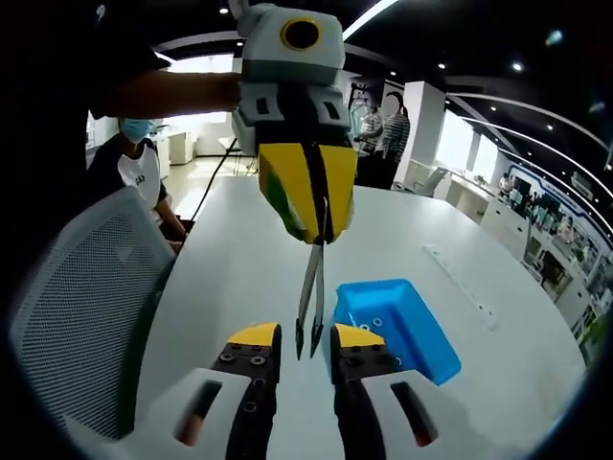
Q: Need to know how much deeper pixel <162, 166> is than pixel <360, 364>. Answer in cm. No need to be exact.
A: 246
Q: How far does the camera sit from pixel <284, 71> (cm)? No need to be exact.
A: 11
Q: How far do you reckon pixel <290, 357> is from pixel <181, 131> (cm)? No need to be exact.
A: 447
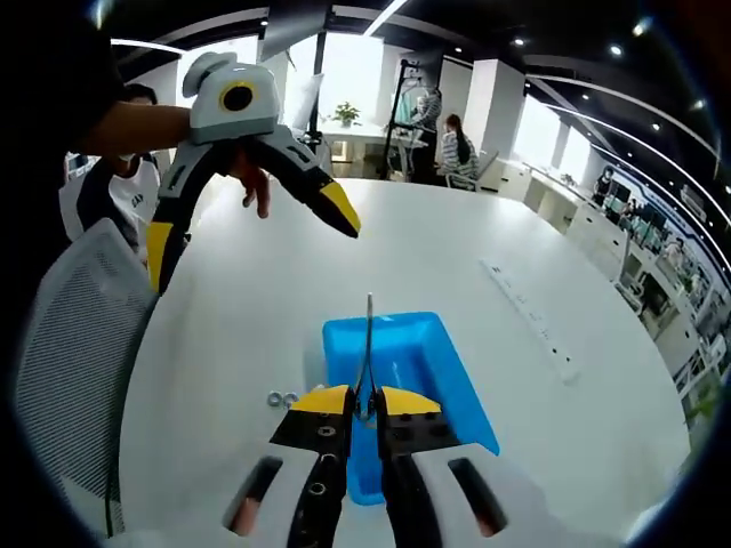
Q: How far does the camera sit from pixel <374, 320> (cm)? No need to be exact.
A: 23
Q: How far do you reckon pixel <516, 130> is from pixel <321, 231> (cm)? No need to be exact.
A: 462
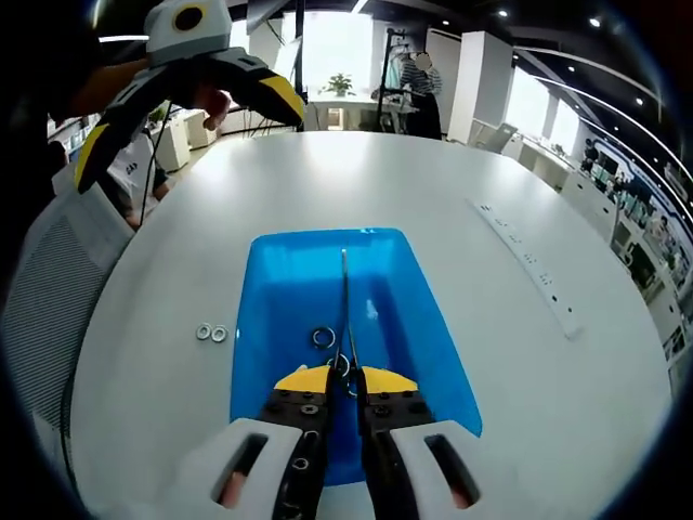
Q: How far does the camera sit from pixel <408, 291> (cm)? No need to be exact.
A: 17
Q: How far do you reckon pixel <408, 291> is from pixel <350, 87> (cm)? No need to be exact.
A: 321
